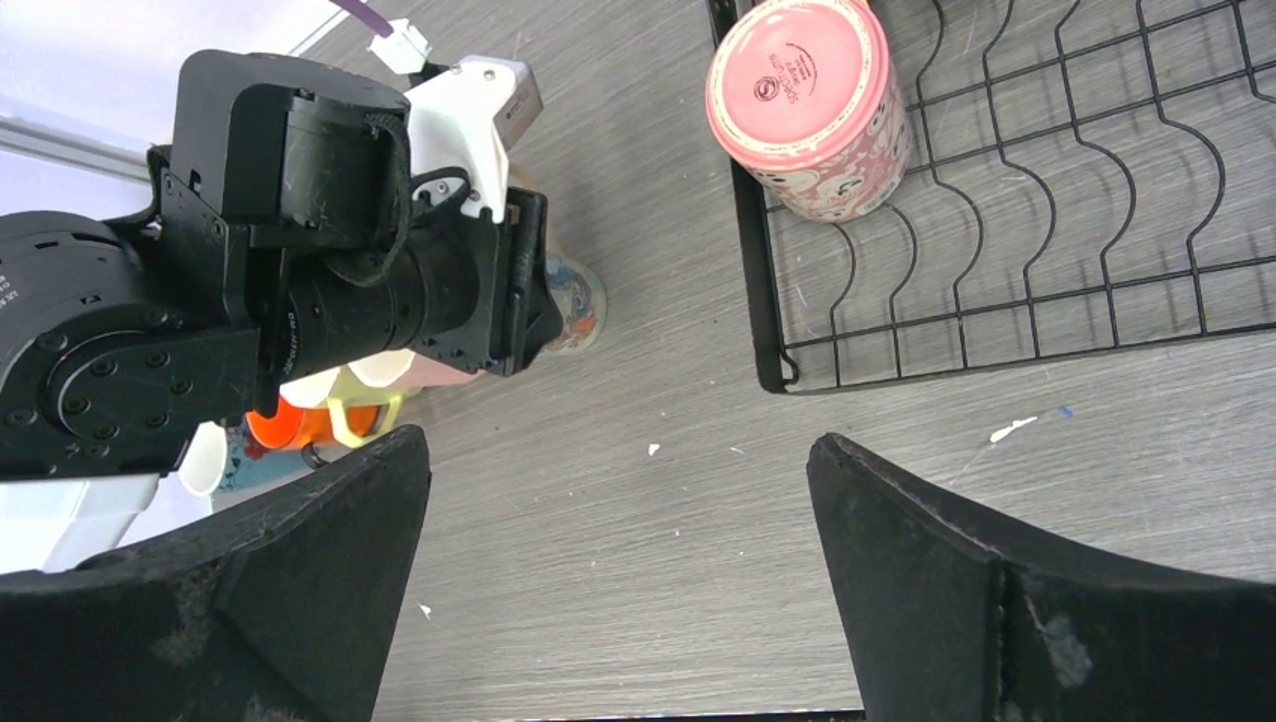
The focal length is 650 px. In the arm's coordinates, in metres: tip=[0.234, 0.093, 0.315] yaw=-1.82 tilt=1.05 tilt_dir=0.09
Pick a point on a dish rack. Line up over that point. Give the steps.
Dish rack: pixel (1070, 236)
Going straight down, the gripper lands at: (863, 432)
Offset right in the image ≈ 0.114 m
Offset up in the image ≈ 0.110 m
Image right, in the arm's axes = (cos(yaw), sin(yaw)) = (cos(-1.82), sin(-1.82)) = (-0.247, -0.969)
Image up, in the arm's axes = (-sin(yaw), cos(yaw)) = (0.969, -0.247)
Move = offset right · image right + offset up · image up = 0.114 · (-0.247, -0.969) + 0.110 · (0.969, -0.247) = (0.078, -0.138) m
Goal = tip + move = (0.234, 0.093) + (0.078, -0.138) = (0.312, -0.045) m
Length of the move = √(0.078² + (-0.138)²) = 0.159 m
Lined up already (within 0.02 m)? 0.159 ≥ 0.02, so no
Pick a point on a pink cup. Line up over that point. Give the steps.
Pink cup: pixel (804, 98)
Going straight down, the gripper lands at: (863, 432)
Offset right in the image ≈ 0.004 m
Offset up in the image ≈ 0.154 m
Image right, in the arm's axes = (cos(yaw), sin(yaw)) = (cos(-1.82), sin(-1.82)) = (-0.247, -0.969)
Image up, in the arm's axes = (-sin(yaw), cos(yaw)) = (0.969, -0.247)
Move = offset right · image right + offset up · image up = 0.004 · (-0.247, -0.969) + 0.154 · (0.969, -0.247) = (0.148, -0.042) m
Goal = tip + move = (0.234, 0.093) + (0.148, -0.042) = (0.382, 0.051) m
Length of the move = √(0.148² + (-0.042)²) = 0.154 m
Lined up already (within 0.02 m)? 0.154 ≥ 0.02, so no
